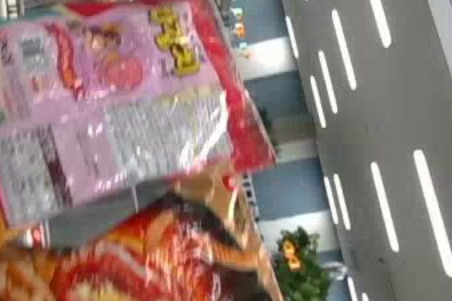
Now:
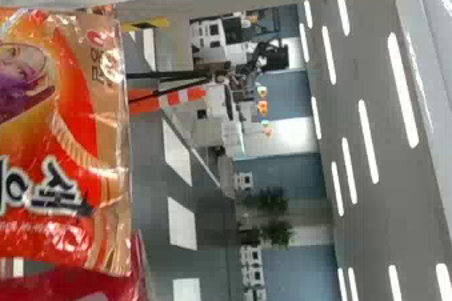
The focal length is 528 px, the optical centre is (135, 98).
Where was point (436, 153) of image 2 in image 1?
out of view
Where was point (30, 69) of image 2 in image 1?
out of view
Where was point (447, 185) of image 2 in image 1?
out of view
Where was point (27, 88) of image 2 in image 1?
out of view
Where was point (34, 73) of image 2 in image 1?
out of view
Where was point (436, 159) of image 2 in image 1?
out of view
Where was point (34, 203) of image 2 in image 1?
out of view
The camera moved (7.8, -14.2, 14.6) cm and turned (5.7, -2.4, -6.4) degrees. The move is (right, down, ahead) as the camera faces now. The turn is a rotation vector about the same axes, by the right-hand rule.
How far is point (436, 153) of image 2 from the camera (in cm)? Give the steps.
Match in image 1: out of view, so can't triangulate
Depth by eye ≈ 26.3 cm
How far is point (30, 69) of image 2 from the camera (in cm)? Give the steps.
Match in image 1: out of view, so can't triangulate
Depth by eye ≈ 30.7 cm
